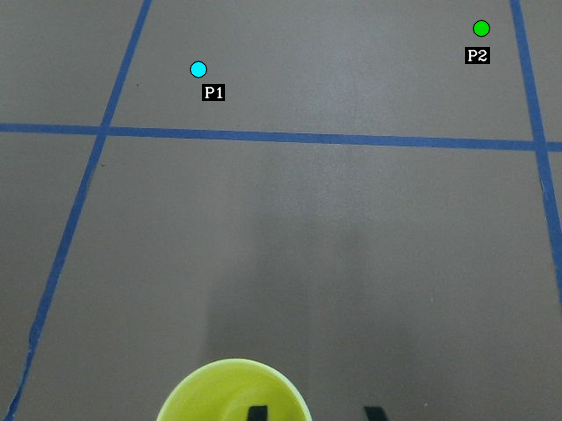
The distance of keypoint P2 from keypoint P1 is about 29.0 cm.
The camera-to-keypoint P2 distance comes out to 40.8 cm.
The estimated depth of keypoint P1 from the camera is 41.9 cm.
